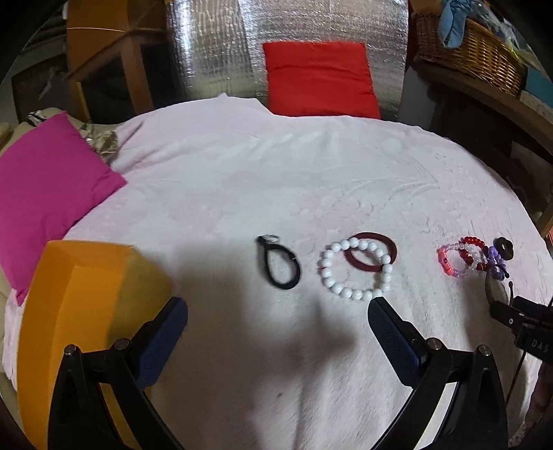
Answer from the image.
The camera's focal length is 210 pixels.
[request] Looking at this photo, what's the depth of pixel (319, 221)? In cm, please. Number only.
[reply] 23.3
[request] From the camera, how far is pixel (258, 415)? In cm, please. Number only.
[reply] 11.5
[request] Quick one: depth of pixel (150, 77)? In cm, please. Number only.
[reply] 54.6
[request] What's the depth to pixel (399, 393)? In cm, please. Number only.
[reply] 11.0
